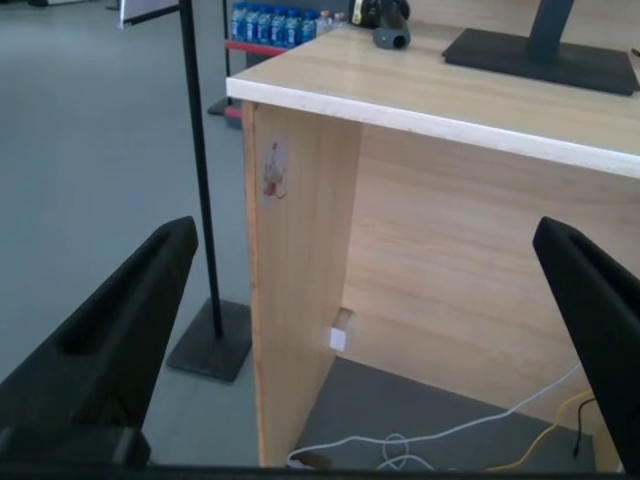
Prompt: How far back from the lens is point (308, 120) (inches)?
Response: 24

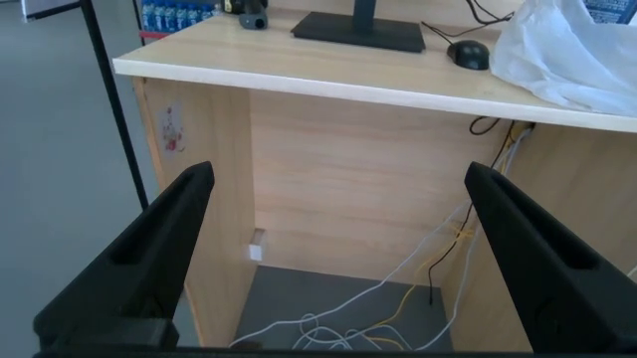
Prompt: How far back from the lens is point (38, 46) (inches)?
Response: 105

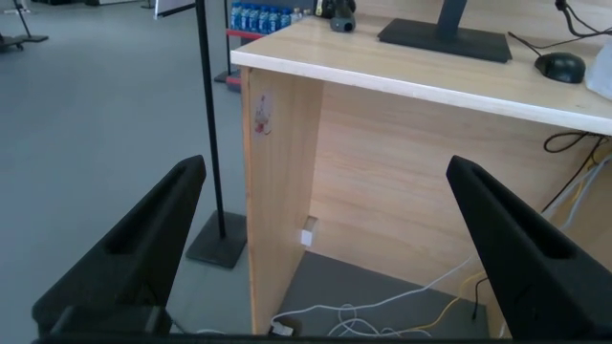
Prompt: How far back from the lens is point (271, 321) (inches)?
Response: 42

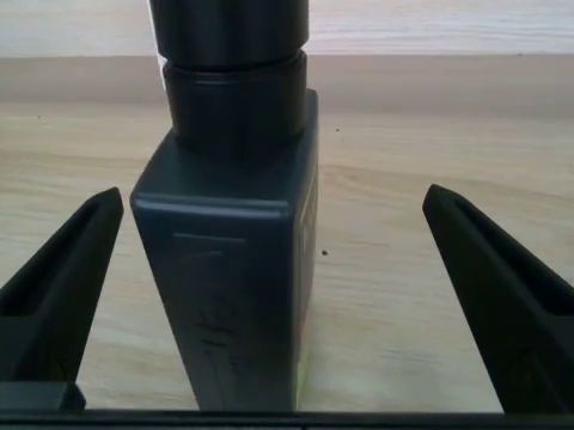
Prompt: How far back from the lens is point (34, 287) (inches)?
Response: 3

